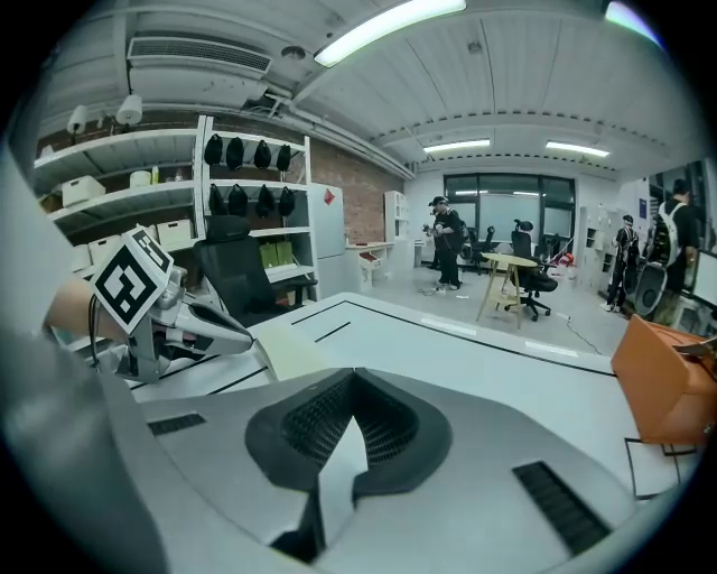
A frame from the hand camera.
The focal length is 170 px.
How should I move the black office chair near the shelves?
Roll it gently by its backrest.
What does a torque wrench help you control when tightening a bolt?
How much turning force is applied.
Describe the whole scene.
A gripper is held over a white table marked with black lines, with an orange container on the right and another device with a black-and-white square marker on the left. Behind the table is a bright room with shelves, black office chairs, a small round table and a brick wall. Several people in dark clothing are standing farther back.
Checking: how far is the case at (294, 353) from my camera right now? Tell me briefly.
Roughly 17.9 centimeters from the viewpoint.
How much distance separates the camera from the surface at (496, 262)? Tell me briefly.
Looks like 149.6 centimeters.
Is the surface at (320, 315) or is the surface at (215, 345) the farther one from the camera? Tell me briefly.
The surface at (320, 315) is the farther one.
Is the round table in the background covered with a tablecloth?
No, its top is bare.
